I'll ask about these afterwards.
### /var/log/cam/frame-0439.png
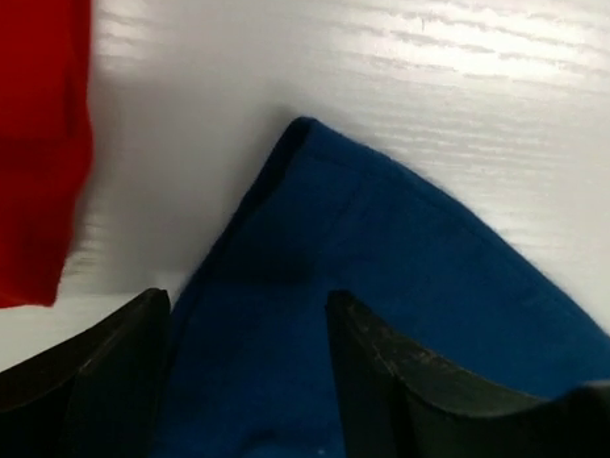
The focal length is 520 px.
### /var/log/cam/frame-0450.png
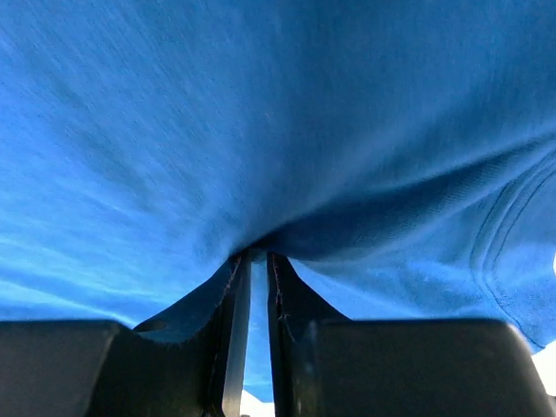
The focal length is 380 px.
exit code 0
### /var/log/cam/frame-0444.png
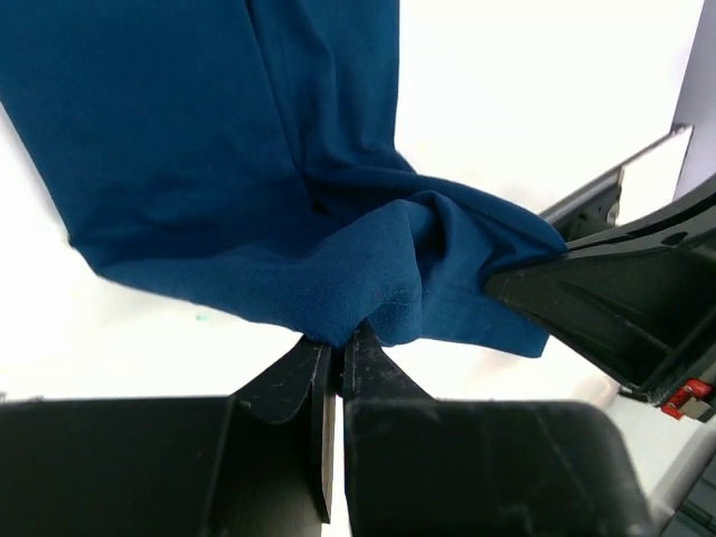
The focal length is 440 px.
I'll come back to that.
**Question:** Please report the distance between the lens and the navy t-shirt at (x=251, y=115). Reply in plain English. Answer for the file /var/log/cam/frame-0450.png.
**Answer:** Close to 0.094 meters.

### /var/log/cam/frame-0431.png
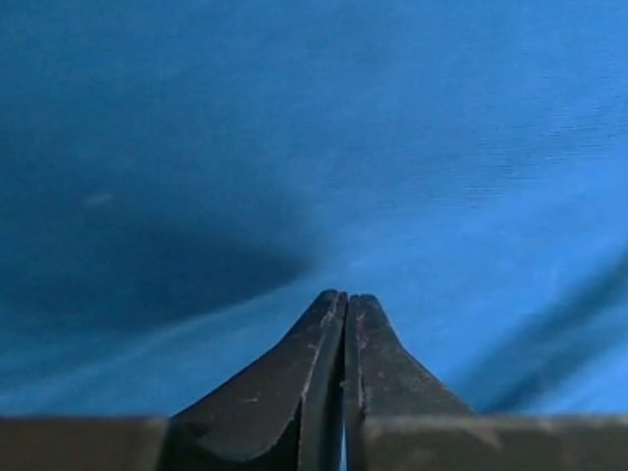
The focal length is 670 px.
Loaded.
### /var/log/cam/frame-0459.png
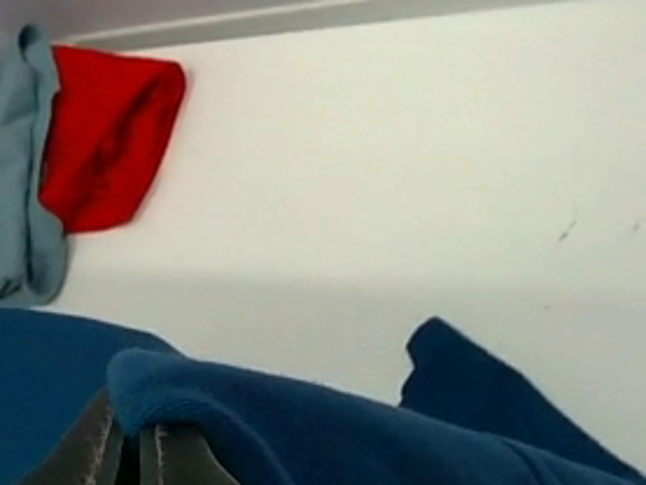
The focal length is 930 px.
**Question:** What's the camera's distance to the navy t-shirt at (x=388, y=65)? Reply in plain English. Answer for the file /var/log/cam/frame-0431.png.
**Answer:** Approximately 0.139 meters.

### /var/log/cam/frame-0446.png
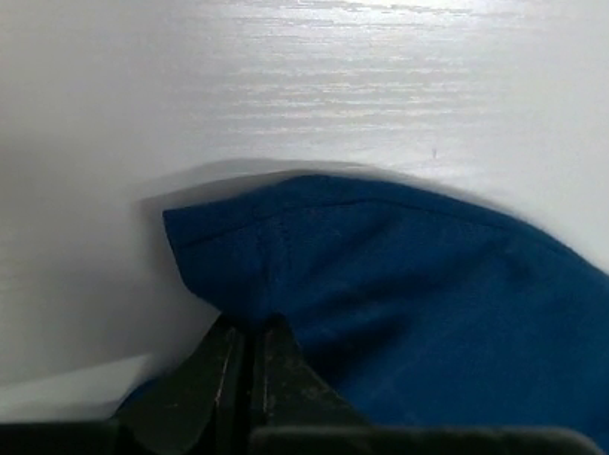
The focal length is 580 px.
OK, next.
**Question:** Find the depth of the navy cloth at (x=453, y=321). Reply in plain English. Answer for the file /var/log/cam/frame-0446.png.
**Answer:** I'd estimate 0.175 meters.

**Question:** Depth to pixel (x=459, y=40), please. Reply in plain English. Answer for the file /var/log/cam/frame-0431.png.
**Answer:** Roughly 0.143 meters.

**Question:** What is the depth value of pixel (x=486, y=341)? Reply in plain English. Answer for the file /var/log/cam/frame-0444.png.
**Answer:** Estimated at 0.221 meters.

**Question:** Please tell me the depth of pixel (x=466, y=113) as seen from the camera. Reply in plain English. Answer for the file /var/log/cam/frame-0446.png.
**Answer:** Depth: 0.150 meters.

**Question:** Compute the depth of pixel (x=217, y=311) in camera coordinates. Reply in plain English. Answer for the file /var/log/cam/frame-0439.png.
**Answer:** Its depth is about 0.157 meters.

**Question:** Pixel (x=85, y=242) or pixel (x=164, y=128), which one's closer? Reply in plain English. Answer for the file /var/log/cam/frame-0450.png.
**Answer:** Should be pixel (x=164, y=128).

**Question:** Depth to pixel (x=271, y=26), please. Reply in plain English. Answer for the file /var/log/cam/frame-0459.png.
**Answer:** Estimated at 0.871 meters.

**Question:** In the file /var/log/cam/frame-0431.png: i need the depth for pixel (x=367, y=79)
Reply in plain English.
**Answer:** About 0.138 meters from the camera.

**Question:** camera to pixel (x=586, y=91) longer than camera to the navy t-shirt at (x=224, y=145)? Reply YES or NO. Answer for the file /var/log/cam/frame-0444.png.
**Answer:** YES

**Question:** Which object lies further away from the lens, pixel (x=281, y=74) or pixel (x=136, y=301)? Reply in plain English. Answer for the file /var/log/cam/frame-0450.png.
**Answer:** I'd go with pixel (x=136, y=301).

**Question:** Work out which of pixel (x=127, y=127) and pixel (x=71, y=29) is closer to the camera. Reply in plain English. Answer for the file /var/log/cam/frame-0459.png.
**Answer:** Pixel (x=127, y=127).

